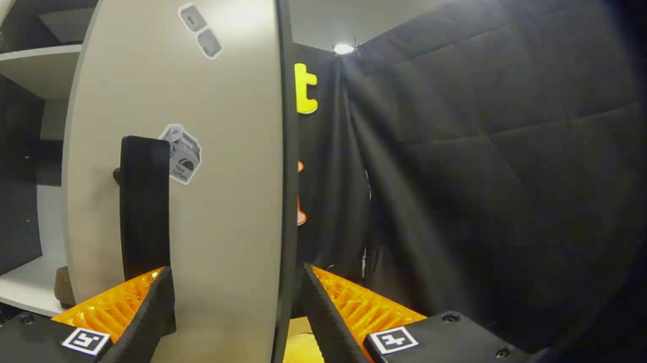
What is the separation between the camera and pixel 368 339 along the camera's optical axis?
79 mm

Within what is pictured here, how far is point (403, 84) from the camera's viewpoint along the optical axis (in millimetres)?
1052

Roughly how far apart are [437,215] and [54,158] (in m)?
1.189

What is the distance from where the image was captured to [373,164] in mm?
1194

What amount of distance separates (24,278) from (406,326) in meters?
0.620

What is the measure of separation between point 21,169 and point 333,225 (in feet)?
3.941

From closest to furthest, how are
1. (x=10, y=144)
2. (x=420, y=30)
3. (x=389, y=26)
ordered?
(x=10, y=144) < (x=420, y=30) < (x=389, y=26)

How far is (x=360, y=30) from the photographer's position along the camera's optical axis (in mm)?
1276

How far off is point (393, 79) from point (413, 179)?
0.484 m

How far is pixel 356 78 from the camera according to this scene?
49.63 inches

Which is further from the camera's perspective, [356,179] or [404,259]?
[356,179]

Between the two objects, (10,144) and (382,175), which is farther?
(382,175)

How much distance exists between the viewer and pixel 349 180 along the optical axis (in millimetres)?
1255

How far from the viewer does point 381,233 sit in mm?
1133

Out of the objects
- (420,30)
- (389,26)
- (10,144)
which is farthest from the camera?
(389,26)

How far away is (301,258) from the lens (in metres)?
1.187

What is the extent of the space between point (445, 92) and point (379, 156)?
0.425 m

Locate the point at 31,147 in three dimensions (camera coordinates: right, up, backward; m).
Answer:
(-0.648, 0.073, -0.338)

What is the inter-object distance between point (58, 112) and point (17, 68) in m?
0.242

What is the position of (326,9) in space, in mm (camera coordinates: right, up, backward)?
(93, 986, -1148)

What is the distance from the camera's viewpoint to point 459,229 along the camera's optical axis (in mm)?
857

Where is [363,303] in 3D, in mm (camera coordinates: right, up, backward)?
(23, -62, -113)
